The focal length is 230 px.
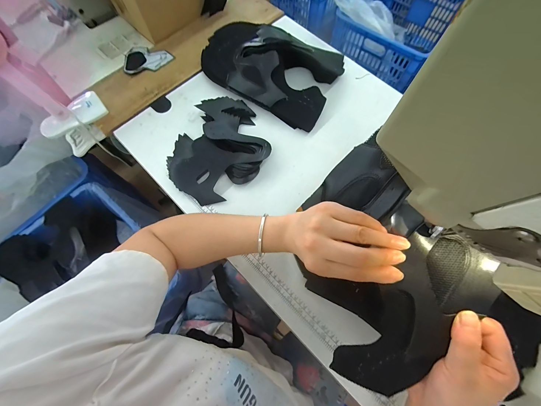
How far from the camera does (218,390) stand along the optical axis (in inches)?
9.40

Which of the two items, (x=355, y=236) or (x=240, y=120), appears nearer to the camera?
(x=355, y=236)

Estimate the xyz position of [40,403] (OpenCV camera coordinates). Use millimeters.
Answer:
(-138, 120, 140)

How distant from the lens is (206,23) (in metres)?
0.601

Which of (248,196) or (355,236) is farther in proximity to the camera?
(248,196)

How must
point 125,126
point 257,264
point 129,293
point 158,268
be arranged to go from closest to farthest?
point 129,293, point 158,268, point 257,264, point 125,126

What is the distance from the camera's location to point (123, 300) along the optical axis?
0.763 feet

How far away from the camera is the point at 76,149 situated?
1.811 feet

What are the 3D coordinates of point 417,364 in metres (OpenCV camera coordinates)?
(0.147, 0.162, 0.234)

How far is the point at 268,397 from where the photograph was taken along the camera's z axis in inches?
11.49

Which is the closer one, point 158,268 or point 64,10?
point 158,268

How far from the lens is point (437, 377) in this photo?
0.739 feet

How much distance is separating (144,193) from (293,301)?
3.710 feet

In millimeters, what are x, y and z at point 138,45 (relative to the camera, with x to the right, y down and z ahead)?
(-347, -414, 615)

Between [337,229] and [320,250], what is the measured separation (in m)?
0.027

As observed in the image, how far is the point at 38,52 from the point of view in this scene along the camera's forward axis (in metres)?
0.598

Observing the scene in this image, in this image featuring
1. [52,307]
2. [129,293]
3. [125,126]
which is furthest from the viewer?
[125,126]

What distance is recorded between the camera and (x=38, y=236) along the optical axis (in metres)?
0.643

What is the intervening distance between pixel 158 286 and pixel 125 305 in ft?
0.174

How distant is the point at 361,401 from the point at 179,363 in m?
0.296

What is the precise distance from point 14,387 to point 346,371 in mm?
281

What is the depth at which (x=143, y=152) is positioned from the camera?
0.489 metres

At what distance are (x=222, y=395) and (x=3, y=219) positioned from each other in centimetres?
82.1
